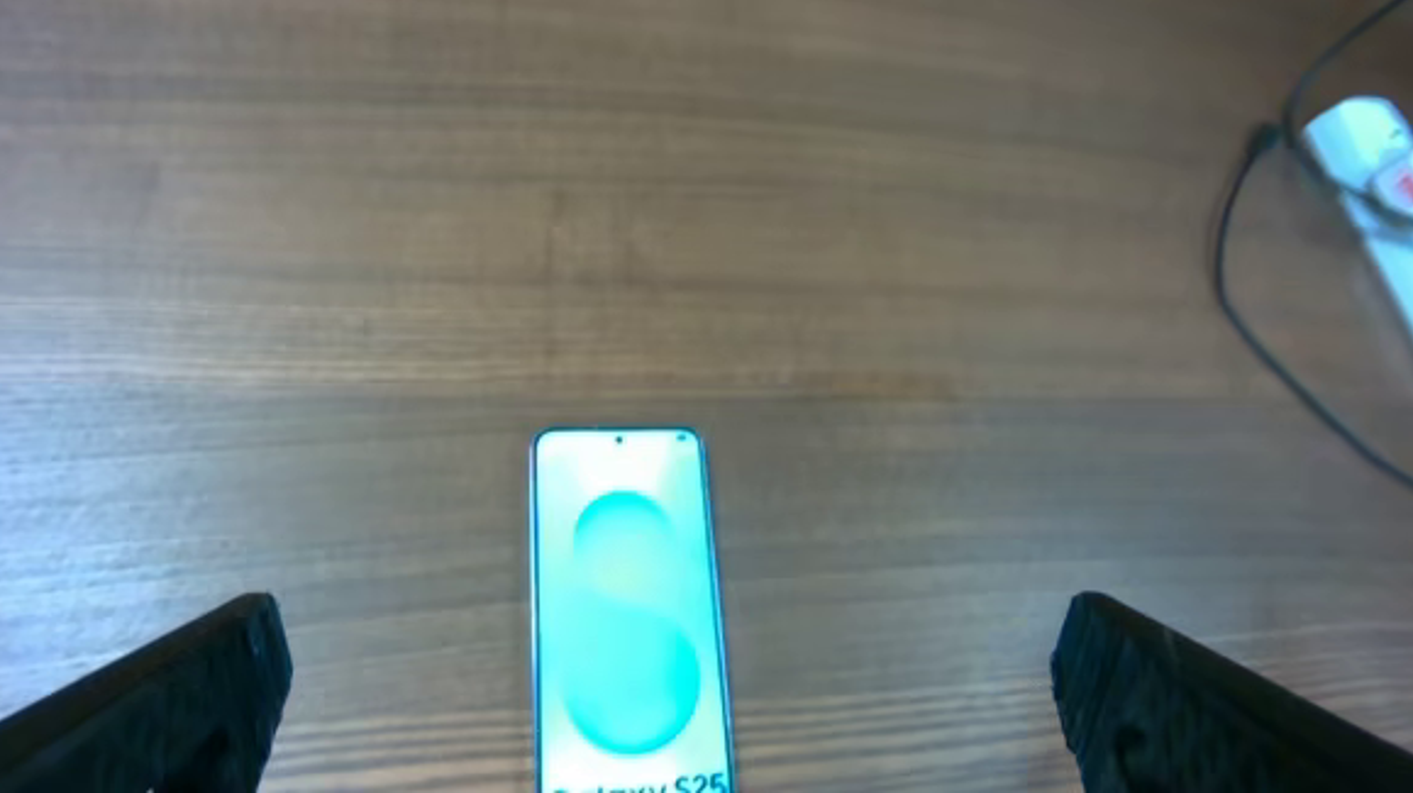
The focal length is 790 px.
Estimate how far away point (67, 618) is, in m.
0.258
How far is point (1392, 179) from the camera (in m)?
0.468
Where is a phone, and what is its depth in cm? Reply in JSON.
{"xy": [623, 574], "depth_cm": 30.1}
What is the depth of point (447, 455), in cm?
30.8
